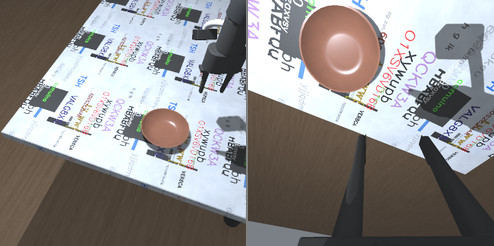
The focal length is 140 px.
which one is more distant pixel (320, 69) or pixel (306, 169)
Pixel (306, 169)
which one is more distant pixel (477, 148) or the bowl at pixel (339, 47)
Pixel (477, 148)
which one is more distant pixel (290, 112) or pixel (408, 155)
Pixel (408, 155)
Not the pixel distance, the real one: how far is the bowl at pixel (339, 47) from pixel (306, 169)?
2.148 m
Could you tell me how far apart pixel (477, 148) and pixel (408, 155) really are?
1.455 m
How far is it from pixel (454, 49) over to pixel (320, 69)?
0.259 m
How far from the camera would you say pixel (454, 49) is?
0.261 m
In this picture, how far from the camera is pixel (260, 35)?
0.254 m
